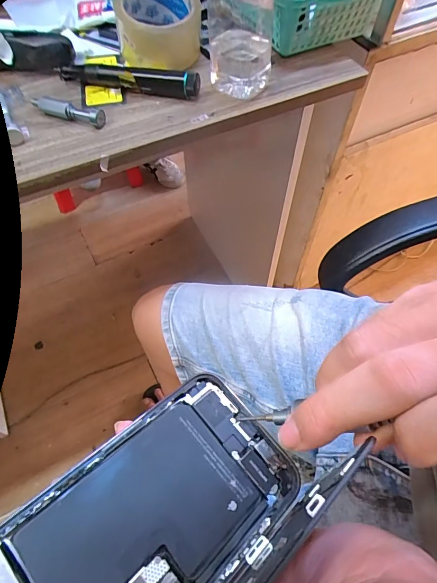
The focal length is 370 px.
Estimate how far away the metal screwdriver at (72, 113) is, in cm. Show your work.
Edge pixels: (31, 103), (106, 120)
Physical size across the view ≈ 8.2 cm
Size in pixels = √((106 - 31)² + (120 - 103)²) = 77 px
Distance from the camera = focal length × physical size / size in pixels = 370 × 8.2 / 77 = 39.4 cm
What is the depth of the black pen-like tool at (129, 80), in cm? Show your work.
Edge pixels: (59, 76), (200, 86)
Physical size across the view ≈ 16.0 cm
Size in pixels = √((200 - 59)² + (86 - 76)²) = 141 px
Distance from the camera = focal length × physical size / size in pixels = 370 × 16.0 / 141 = 42.0 cm
